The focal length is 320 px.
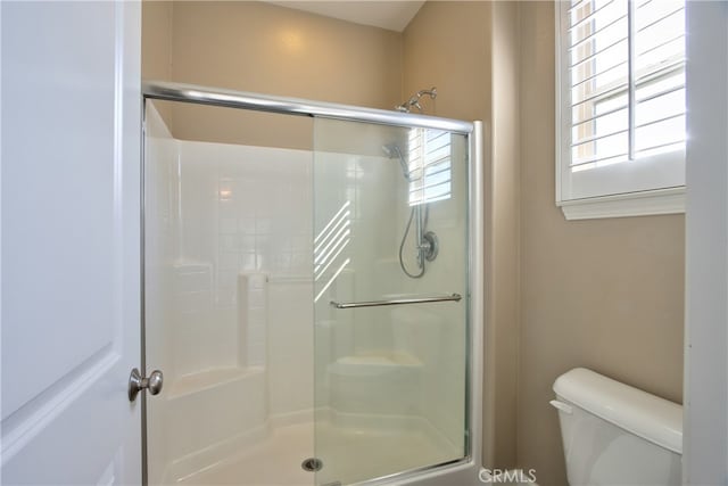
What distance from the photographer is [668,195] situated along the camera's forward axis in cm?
93

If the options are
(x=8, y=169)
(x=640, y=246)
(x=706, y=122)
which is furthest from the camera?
(x=640, y=246)

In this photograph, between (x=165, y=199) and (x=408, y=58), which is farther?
(x=408, y=58)

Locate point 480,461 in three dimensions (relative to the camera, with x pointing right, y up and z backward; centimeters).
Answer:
(54, -101, -147)

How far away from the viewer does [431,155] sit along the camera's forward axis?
1558 mm

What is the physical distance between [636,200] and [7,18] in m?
1.40

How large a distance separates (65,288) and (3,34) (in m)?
0.27

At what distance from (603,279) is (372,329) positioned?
0.95 m

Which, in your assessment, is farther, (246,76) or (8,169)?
(246,76)

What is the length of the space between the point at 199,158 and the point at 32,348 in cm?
177

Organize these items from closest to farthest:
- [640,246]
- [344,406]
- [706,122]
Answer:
[706,122], [640,246], [344,406]

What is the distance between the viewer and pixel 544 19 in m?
1.33

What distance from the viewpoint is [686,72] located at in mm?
399

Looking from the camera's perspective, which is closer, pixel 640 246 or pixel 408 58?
pixel 640 246

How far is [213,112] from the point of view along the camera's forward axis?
1.92 m

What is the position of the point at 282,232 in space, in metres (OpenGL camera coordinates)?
(-0.53, 0.07, -2.06)

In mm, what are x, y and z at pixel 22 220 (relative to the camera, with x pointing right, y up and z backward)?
(-349, 23, -327)

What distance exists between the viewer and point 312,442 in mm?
1820

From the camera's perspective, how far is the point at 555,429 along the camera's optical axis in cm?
129

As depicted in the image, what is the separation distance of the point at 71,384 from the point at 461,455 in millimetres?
1602

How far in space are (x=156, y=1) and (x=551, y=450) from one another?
2.64 m

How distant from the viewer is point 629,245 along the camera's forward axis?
104cm

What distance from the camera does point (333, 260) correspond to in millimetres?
1447
